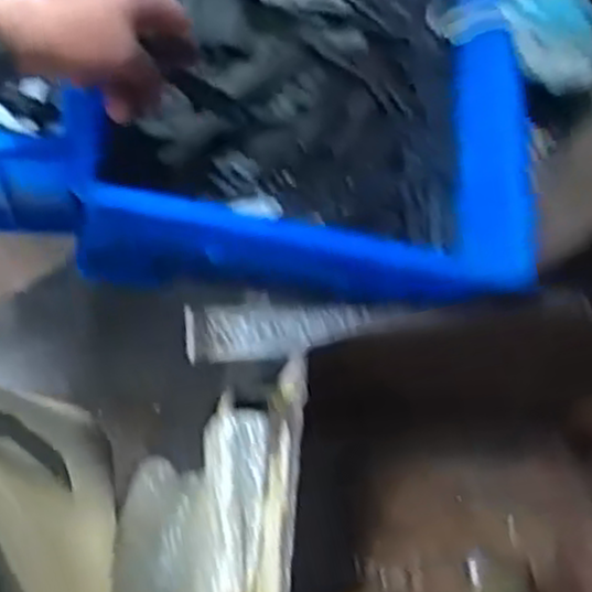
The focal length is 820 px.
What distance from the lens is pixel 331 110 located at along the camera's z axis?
26.90 inches

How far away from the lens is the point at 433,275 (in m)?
0.569

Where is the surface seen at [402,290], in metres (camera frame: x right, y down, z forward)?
(0.068, -0.003, 0.592)

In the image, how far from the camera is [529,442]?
0.620 m

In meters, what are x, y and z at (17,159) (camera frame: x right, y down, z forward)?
(-0.188, -0.092, 0.531)

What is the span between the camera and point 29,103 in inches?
23.93

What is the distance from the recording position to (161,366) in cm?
129.6

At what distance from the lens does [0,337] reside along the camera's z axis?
3.888ft

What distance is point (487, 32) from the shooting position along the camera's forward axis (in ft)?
2.044

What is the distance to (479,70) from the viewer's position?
62.8cm

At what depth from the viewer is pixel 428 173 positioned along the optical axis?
662 millimetres
